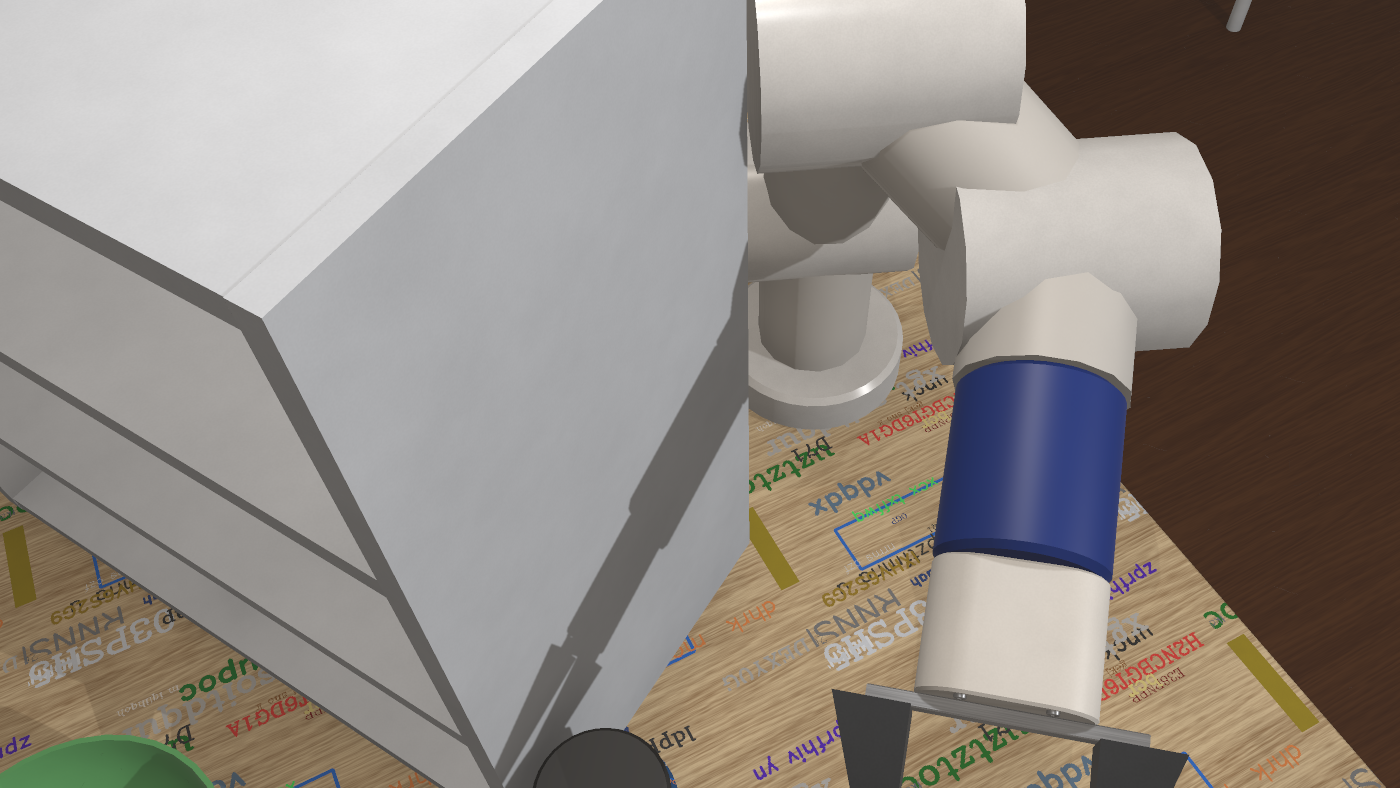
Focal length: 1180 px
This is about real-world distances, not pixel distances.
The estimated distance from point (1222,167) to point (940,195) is 1.874 meters.
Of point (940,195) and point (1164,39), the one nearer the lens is point (940,195).
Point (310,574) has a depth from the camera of 0.580 meters.
